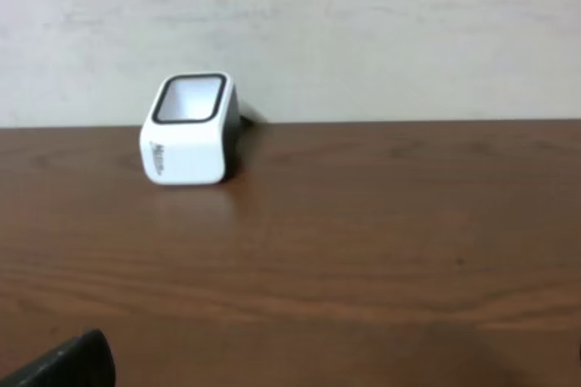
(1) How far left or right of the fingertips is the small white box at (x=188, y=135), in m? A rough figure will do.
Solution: Just about 0.15 metres to the left.
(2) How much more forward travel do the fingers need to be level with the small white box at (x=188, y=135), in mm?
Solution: Something like 383 millimetres.
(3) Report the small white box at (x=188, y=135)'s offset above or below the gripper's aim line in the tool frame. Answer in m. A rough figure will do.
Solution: Move 0.08 metres down.
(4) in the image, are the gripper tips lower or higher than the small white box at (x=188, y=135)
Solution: The gripper tips are lower in the image.
